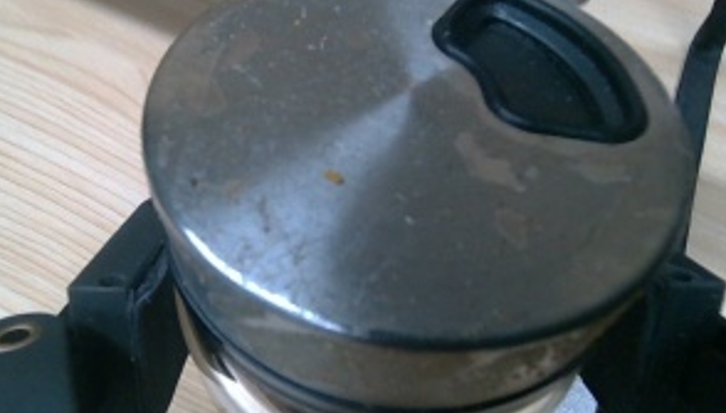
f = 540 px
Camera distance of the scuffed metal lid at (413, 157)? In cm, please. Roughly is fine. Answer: 6 centimetres.
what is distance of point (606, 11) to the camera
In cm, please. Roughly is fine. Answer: 33 centimetres.
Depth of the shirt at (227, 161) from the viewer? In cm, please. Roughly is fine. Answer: Not in view.
